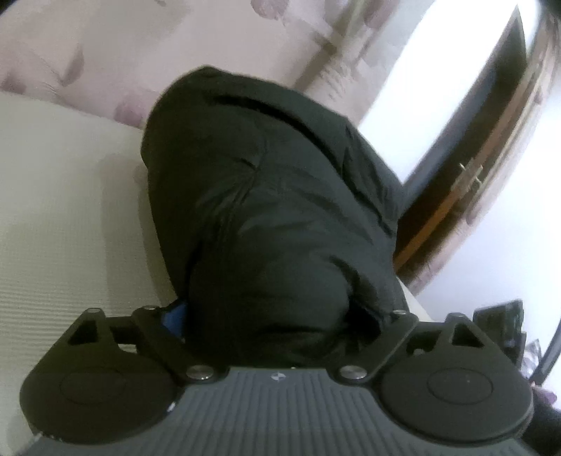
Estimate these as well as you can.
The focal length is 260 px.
Query: I'm wondering how far the spot at [63, 218] is from the spot at [466, 175].
Result: around 1154 mm
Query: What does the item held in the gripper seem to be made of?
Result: Black leather or imitation leather
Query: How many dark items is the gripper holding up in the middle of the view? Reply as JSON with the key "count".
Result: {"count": 1}
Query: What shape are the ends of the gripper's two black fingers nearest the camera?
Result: Rounded
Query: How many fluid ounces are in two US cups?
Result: 16 fluid ounces
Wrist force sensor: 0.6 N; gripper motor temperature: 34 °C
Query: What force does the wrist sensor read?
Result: 0.6 N
